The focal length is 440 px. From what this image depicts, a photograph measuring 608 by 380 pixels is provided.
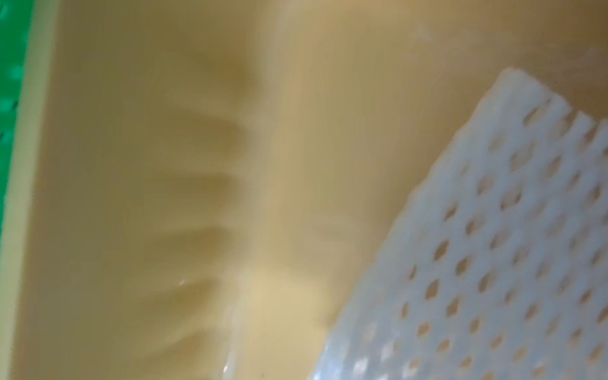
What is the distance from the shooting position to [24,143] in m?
0.093

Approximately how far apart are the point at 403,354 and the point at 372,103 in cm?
7.3

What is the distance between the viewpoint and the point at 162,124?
11.6cm

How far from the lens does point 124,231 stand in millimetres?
113

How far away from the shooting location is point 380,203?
0.137 meters

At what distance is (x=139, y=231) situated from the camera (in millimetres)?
117

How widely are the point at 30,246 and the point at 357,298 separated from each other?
0.083m

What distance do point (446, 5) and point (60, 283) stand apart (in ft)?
0.372

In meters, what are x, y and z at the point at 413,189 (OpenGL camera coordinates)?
(0.034, 0.000, -0.132)

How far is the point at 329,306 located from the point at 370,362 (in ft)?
0.068

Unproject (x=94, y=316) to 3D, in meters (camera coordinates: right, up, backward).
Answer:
(-0.045, -0.026, -0.111)

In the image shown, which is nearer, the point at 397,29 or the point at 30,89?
the point at 30,89

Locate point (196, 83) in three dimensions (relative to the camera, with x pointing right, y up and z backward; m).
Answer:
(-0.026, 0.025, -0.121)

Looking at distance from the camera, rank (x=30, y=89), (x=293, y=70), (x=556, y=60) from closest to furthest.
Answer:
1. (x=30, y=89)
2. (x=556, y=60)
3. (x=293, y=70)

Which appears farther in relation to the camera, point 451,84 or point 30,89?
point 451,84

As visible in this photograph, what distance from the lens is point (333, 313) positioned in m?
0.144

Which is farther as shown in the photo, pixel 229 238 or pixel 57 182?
pixel 229 238

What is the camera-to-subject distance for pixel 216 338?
152 mm

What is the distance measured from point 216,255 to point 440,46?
91 millimetres

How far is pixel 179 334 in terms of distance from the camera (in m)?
0.138

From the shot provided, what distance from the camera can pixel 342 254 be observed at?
14.2 centimetres

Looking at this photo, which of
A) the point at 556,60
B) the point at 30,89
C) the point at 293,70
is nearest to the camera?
the point at 30,89

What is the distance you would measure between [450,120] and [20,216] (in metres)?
0.103
